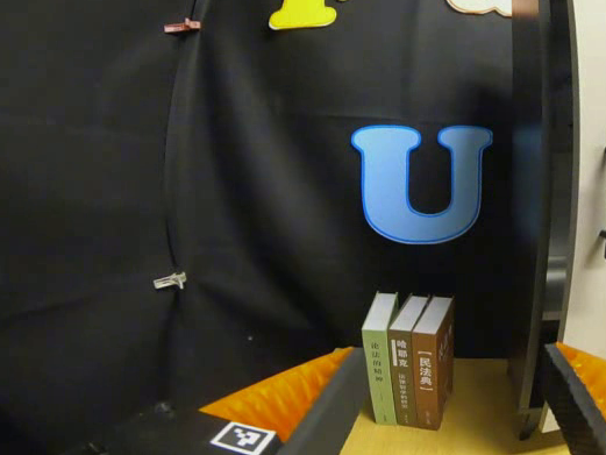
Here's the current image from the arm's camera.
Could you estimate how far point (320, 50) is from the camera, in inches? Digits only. 30.7
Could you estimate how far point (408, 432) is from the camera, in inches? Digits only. 22.7
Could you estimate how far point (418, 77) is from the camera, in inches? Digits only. 28.8
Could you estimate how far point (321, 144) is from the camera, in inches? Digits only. 32.5
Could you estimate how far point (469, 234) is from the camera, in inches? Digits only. 30.4
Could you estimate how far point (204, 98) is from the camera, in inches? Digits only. 33.6
